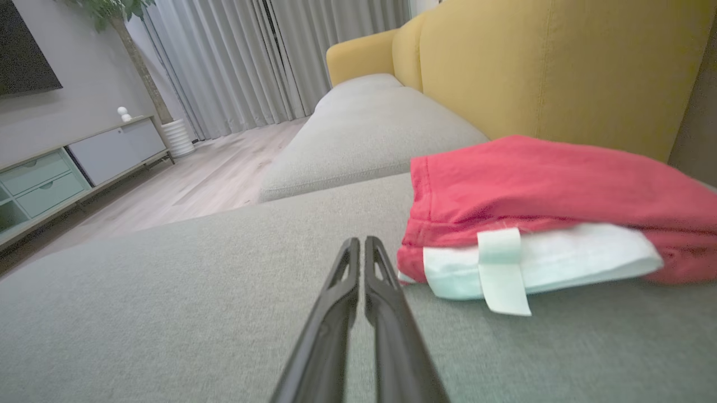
Please tell me the depth of the point at [633, 138] as seen from the camera.
1) 1.049m
2) 2.248m
3) 4.816m
4) 0.490m
4) 0.490m
From this vantage point, how far off is the point at [556, 347]?
1) 0.074m
2) 0.158m
3) 0.017m
4) 0.035m
2) 0.158m
The point at [401, 262] vs the point at [141, 67], which is nearer the lens?
1) the point at [141, 67]
2) the point at [401, 262]
2) the point at [401, 262]
Tell me the distance between the camera and the point at [460, 257].
1) 0.118m
2) 0.046m
3) 0.190m
4) 0.074m
3) 0.190m
From this vantage point, how far off is the point at [218, 190]?
1) 1.754m
2) 3.440m
3) 0.895m
1) 1.754m
How much is the distance from the point at [141, 67] to the point at [218, 190]?
1) 0.695m
2) 2.072m
3) 1.439m
4) 1.000m
2) 2.072m
In three-dimensional space, how far apart are the point at [578, 140] and the point at [460, 257]?
1) 0.484m
2) 0.286m
1) 0.484m
I'd like the distance from the camera to the point at [578, 140].
1) 0.816m
2) 0.495m
3) 2.217m
4) 1.345m
2) 0.495m
